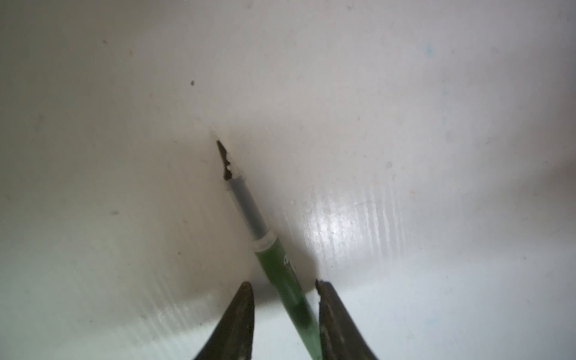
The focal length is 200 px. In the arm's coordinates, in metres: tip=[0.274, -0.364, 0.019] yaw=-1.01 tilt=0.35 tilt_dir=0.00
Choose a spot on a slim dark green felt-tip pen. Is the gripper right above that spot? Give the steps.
Slim dark green felt-tip pen: at (274, 259)
Going straight down, the gripper lands at: (285, 292)
Offset right in the picture ≈ -0.005 m
Offset up in the picture ≈ 0.018 m
Picture right, in the arm's axes = (cos(yaw), sin(yaw)) = (cos(-1.01), sin(-1.01)) = (0.532, -0.847)
Picture up, in the arm's axes = (-sin(yaw), cos(yaw)) = (0.847, 0.532)
Move = offset right · picture right + offset up · picture up = -0.005 · (0.532, -0.847) + 0.018 · (0.847, 0.532) = (0.013, 0.014) m
New position = tip + move = (0.274, -0.364) + (0.013, 0.014) = (0.287, -0.350) m
Length of the move = √(0.013² + 0.014²) = 0.019 m
Lined up (within 0.02 m)? 0.019 < 0.02, so yes
